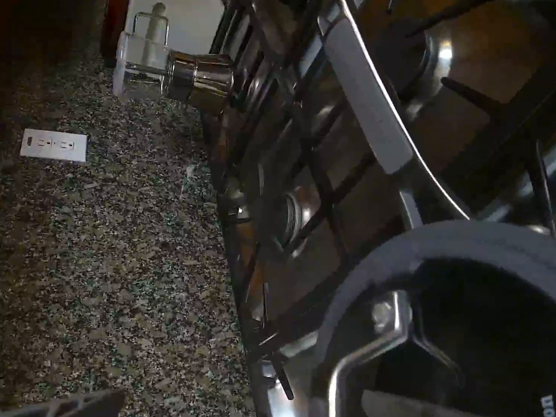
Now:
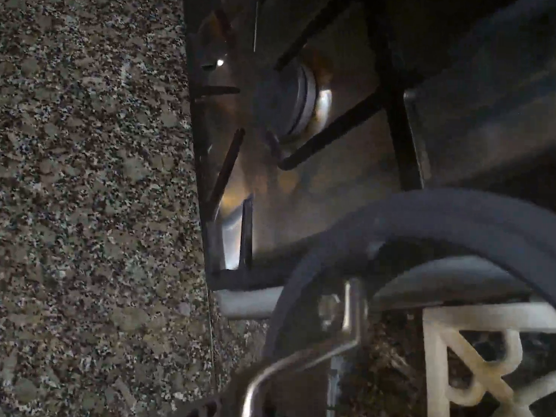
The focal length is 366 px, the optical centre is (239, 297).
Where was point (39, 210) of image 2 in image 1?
out of view
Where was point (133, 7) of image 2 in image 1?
[195, 315]
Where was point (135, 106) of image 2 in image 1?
[209, 416]
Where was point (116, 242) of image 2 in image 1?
out of view
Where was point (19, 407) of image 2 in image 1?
out of view
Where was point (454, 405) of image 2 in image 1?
out of view
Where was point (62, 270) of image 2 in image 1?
out of view
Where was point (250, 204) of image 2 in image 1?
out of view
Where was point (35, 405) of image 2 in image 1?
out of view
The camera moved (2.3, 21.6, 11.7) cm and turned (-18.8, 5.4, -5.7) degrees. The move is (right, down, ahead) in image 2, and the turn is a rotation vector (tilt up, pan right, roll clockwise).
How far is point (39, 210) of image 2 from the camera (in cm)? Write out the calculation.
Same point in image 1: out of view, so can't triangulate
Depth by eye ~ 35.7 cm
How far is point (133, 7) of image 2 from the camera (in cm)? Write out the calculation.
Same point in image 1: (195, 315)
Lens distortion: too large to triangulate
Depth by eye ~ 43.2 cm
